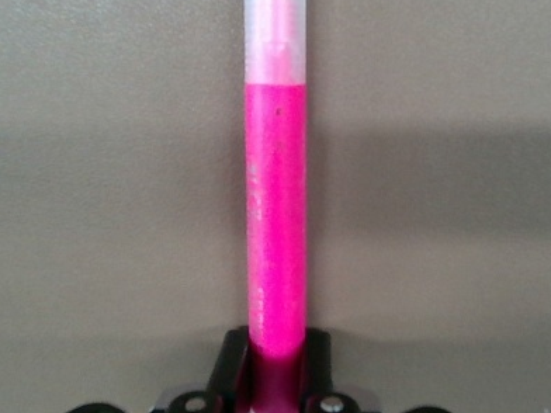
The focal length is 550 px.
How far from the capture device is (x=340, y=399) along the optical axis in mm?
122

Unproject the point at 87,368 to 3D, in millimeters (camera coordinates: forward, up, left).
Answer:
(170, -48, 56)

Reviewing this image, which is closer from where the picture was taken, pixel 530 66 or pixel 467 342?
pixel 530 66

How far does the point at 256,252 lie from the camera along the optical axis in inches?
5.50

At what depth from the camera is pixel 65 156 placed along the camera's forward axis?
154 millimetres

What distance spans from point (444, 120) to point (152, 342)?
0.345 feet

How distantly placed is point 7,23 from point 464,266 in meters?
0.140

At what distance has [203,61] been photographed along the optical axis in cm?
14.3

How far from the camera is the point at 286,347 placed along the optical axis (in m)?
0.144

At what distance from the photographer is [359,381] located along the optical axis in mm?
163

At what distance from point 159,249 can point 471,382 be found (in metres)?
0.099

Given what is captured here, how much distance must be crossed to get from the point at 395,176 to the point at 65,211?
0.093 metres

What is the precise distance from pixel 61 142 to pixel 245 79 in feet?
0.185

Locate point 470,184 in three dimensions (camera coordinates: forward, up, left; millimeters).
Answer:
(145, 6, -53)

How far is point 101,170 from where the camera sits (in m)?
0.154

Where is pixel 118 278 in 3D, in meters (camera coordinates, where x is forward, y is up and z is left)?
(0.161, -0.021, 0.045)

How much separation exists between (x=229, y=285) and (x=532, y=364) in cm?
9.1

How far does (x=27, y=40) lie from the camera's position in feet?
0.480

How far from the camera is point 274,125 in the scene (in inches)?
5.12

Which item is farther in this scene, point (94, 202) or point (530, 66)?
point (94, 202)
